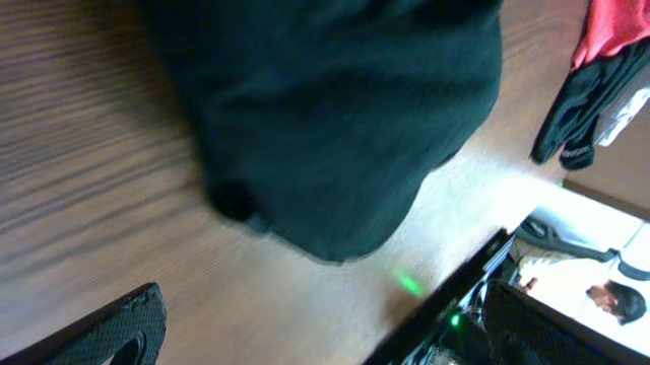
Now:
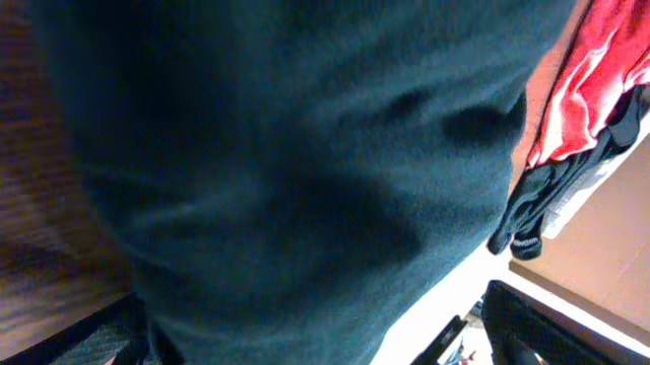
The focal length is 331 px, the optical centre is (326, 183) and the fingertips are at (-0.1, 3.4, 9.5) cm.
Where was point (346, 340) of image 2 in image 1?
[366, 187]
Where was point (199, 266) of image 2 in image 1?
[250, 124]
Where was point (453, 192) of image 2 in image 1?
[439, 69]
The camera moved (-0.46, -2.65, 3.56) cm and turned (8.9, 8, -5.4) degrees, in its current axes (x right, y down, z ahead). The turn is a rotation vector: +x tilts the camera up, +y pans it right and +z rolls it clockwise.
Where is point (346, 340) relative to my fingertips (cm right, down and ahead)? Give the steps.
Same point in image 1: (366, 187)
Lens distortion: small
Corrected for the turn = (366, 187) rotated by (-8.9, -8, 5.4) degrees = (317, 240)
Shift in y = 240 - 340 = -100 px
Pixels from centre = 240 - 183 = 57 px
Depth = (focal length · move down - pixels from centre · move ahead) / shift = (331 · (-2.65) - 57 · 3.56) / (-100) = (-877.15 - 202.92) / (-100) = -1080.07 / (-100) = 10.8 cm
Right of the camera = (x - centre x) · depth / focal length = (346 - 326) · 10.8 / 331 = 0.7 cm
Down from the camera = (y - centre y) · depth / focal length = (340 - 183) · 10.8 / 331 = 5.1 cm
From the fingertips = (right, down, depth) - fingertips = (0.7, 5.1, 10.8) - (-0.1, 3.4, 9.5) = (0.8, 1.7, 1.3) cm
Would the fingertips close on that exact spot? no
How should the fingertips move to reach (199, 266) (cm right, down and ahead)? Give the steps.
Same point in image 1: (250, 124)
Lens distortion: small
Corrected for the turn = (250, 124) rotated by (-8.9, -8, 5.4) degrees = (205, 165)
Shift in y = 165 - 266 = -101 px
Pixels from centre = 165 - 183 = -18 px
Depth = (focal length · move down - pixels from centre · move ahead) / shift = (331 · (-2.65) - (-18) · 3.56) / (-101) = (-877.15 - (-64.08)) / (-101) = -813.07 / (-101) = 8.1 cm
Right of the camera = (x - centre x) · depth / focal length = (199 - 326) · 8.1 / 331 = -3.1 cm
Down from the camera = (y - centre y) · depth / focal length = (266 - 183) · 8.1 / 331 = 2.0 cm
From the fingertips = (right, down, depth) - fingertips = (-3.1, 2.0, 8.1) - (-0.1, 3.4, 9.5) = (-3.0, -1.4, -1.4) cm
Would the fingertips close on that exact spot? no
